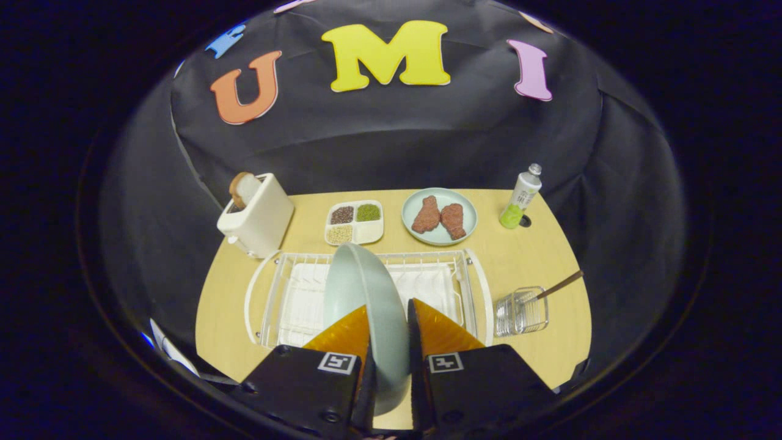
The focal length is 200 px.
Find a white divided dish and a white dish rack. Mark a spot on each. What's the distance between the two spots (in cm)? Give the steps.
White divided dish: at (365, 230), depth ≈ 52.9 cm
White dish rack: at (430, 277), depth ≈ 41.4 cm
Gap across the image ≈ 19.6 cm
Depth gap = 52.9 − 41.4 = 11.5 cm
Distance = √(gap across the image² + depth gap²) = √(19.6² + 11.5²) = 22.7 cm
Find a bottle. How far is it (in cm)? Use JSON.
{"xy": [528, 182], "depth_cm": 37.8}
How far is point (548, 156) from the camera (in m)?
0.593
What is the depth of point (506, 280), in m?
0.399
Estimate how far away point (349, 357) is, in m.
0.066
